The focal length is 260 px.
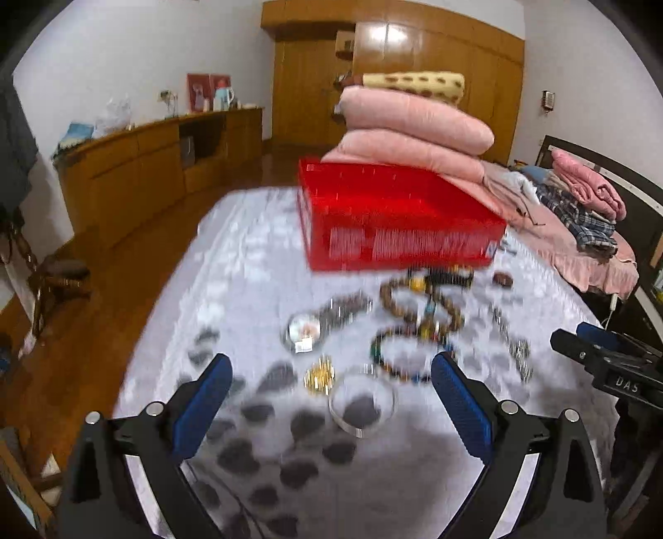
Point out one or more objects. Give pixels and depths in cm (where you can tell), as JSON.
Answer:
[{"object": "clear bangle", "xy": [361, 404]}, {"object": "wooden sideboard", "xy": [145, 166], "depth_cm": 111.7}, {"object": "red plastic tray", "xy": [398, 232], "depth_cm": 23.9}, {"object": "wooden floor", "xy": [62, 332]}, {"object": "wooden bead bracelet", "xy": [419, 307]}, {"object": "multicoloured bead bracelet", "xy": [398, 353]}]

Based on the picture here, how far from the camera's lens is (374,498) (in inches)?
4.00

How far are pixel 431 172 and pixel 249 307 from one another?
1.311ft

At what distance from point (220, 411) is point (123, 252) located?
4.779ft

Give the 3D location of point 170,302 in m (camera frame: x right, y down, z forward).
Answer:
(-0.151, 0.018, 0.205)

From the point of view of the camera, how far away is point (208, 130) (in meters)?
1.779

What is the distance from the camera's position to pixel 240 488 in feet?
0.325

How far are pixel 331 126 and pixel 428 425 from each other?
3920 millimetres

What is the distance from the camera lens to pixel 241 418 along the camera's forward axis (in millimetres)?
135

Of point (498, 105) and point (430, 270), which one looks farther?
point (498, 105)

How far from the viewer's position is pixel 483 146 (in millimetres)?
804

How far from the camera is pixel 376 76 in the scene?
788 millimetres

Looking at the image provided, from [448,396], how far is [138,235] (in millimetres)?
1692

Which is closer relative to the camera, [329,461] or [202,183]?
[329,461]

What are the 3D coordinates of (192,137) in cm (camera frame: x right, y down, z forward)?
(-105.2, -109.4, 148.1)

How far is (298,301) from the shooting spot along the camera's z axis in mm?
224

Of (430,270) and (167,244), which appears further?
(167,244)

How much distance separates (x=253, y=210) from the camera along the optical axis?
1.206 feet
